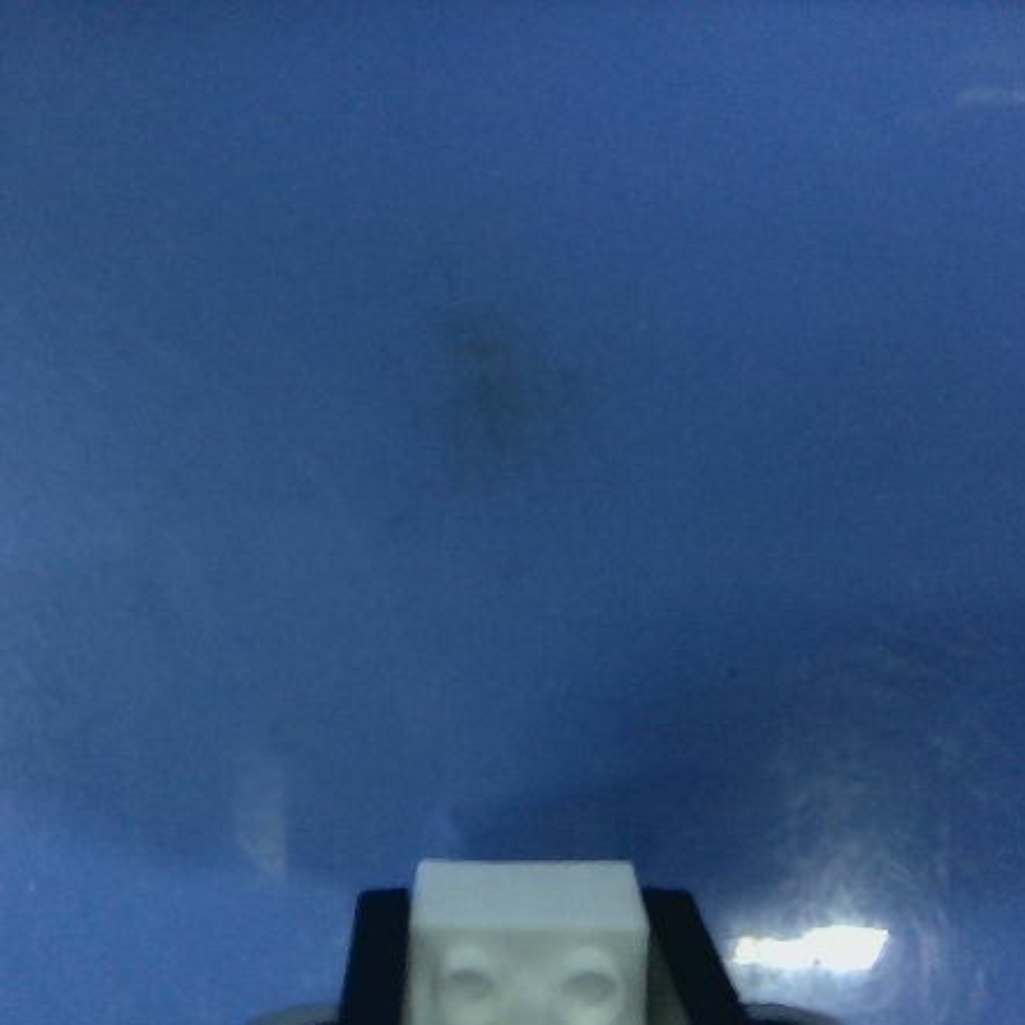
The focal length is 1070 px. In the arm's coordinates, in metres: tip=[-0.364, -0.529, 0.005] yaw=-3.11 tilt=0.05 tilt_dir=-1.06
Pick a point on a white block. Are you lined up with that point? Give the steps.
White block: at (527, 975)
Where the gripper would land: (534, 945)
Error right in the picture ≈ -0.002 m
Error up in the picture ≈ 0.002 m
Picture right, in the arm's axes = (cos(yaw), sin(yaw)) = (cos(-3.11), sin(-3.11)) = (-1.000, -0.032)
Picture up, in the arm's axes = (-sin(yaw), cos(yaw)) = (0.032, -1.000)
Move = error right × picture right + error up × picture up = -0.002 × (-1.000, -0.032) + 0.002 × (0.032, -1.000) = (0.002, -0.002) m
New position = tip + move = (-0.364, -0.529) + (0.002, -0.002) = (-0.362, -0.531) m
Distance to move = √(0.002² + (-0.002)²) = 0.003 m
Lined up (within 0.02 m)? 0.003 < 0.02, so yes
